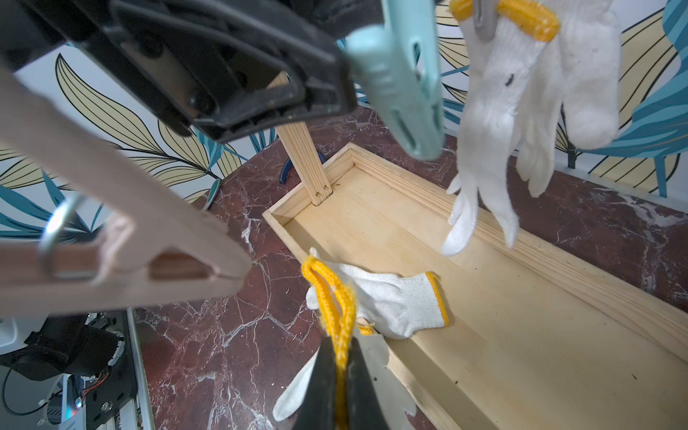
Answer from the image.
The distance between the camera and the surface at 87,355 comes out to thirty-seven centimetres.
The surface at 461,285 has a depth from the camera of thirty-four centimetres.
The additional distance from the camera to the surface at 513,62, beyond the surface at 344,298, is three centimetres.
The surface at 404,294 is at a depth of thirty-five centimetres.
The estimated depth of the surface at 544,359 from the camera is twenty-seven centimetres.
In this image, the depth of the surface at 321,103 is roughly seven centimetres.
